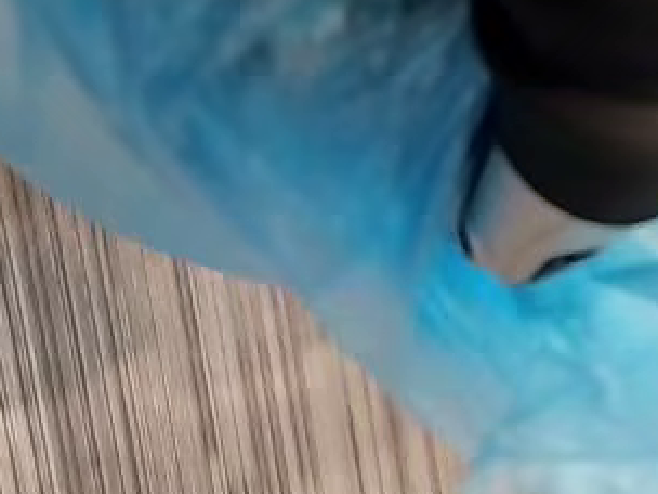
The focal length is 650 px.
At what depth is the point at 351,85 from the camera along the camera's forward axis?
0.303 ft

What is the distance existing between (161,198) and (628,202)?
0.08 m

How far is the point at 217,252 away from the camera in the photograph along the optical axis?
0.12 m

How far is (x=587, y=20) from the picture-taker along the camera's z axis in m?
0.05

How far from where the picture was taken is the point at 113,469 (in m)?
0.57

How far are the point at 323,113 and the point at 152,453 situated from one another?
552 millimetres

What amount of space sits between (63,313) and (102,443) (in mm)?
112

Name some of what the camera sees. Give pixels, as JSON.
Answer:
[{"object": "blue film", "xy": [230, 74]}]

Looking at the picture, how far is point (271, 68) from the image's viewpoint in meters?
0.09

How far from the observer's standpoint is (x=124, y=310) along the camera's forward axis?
0.57 metres

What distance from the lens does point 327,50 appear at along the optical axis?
0.09 metres

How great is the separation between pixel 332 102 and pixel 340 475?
64.3 cm

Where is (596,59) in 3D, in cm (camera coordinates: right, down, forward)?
(2.2, -1.6, 5.2)

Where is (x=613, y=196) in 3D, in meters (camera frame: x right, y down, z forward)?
(0.030, -0.005, 0.065)

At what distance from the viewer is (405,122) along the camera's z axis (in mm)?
92
